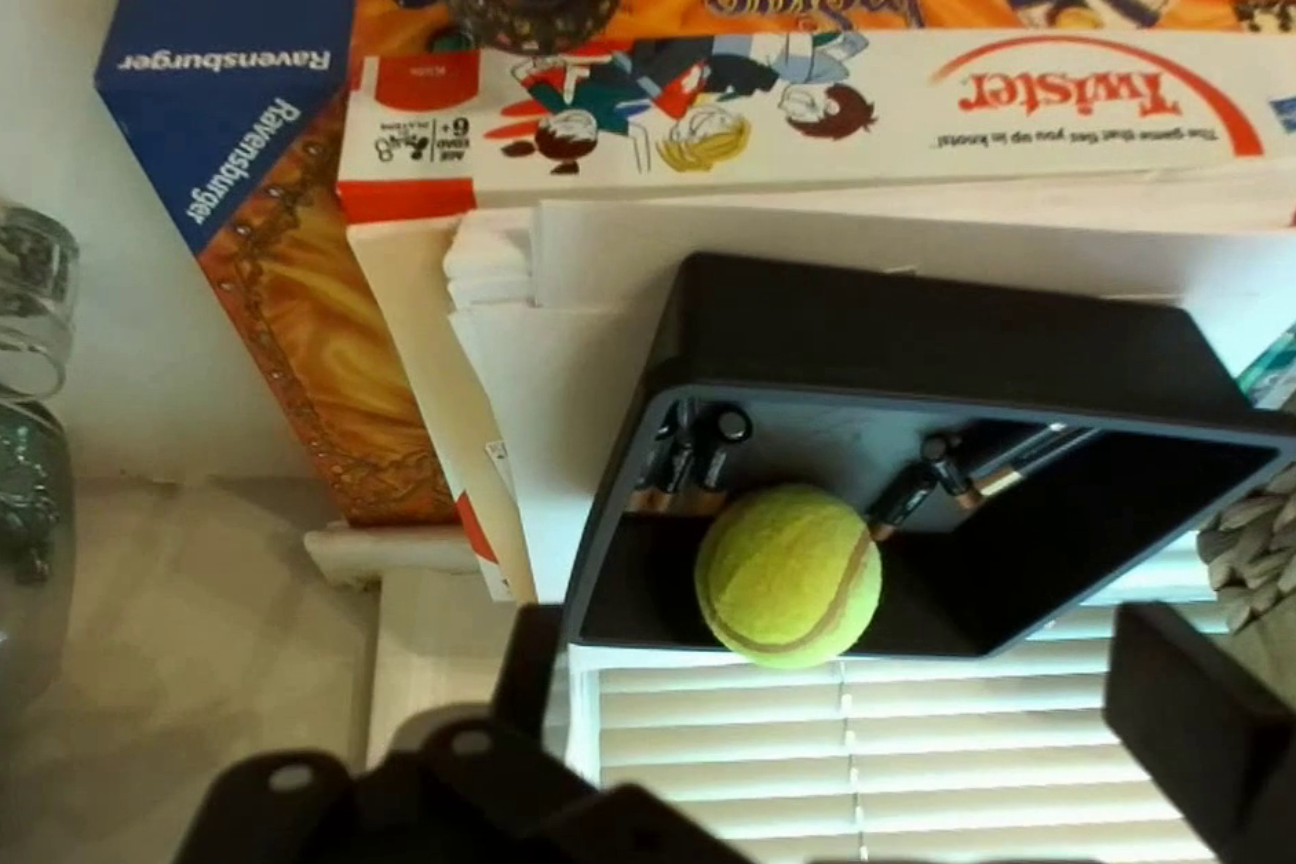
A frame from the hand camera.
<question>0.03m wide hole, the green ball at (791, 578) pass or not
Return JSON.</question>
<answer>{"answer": false}</answer>
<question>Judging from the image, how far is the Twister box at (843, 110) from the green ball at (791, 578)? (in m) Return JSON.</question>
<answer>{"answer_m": 0.140}</answer>
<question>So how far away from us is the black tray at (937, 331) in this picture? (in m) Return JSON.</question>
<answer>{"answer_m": 0.248}</answer>
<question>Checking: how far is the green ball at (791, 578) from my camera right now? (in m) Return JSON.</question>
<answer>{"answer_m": 0.324}</answer>
